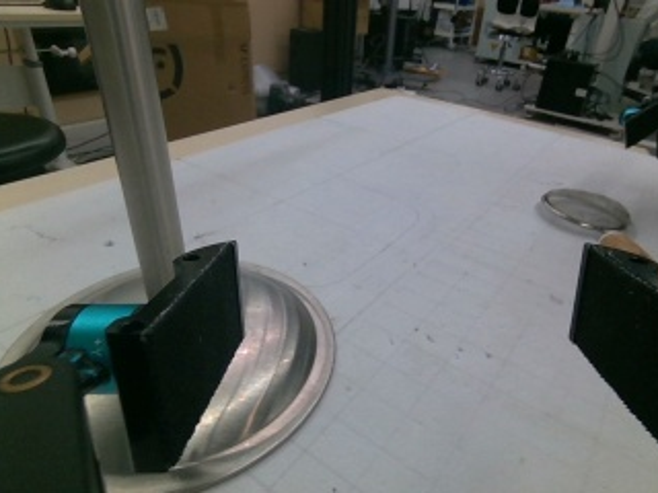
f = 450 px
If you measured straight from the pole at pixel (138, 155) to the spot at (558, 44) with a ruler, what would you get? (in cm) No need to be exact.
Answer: About 413 cm.
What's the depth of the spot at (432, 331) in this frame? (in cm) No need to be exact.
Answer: About 24 cm from the camera.
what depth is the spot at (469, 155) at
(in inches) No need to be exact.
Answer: It's about 19 in away.
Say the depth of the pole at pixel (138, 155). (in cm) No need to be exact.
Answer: Its depth is about 16 cm.
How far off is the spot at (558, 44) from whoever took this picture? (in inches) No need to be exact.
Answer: The camera is 136 in from the spot at (558, 44).
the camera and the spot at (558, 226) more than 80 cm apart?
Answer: no
